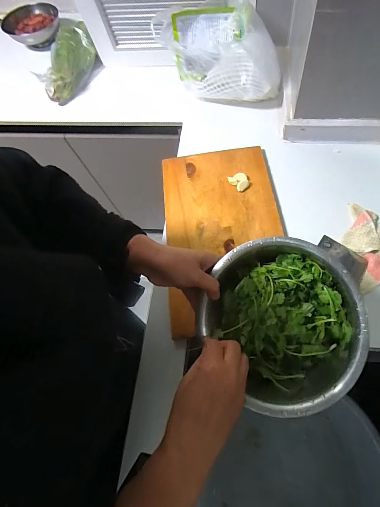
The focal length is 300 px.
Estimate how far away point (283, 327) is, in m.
0.36
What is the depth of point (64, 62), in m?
0.83
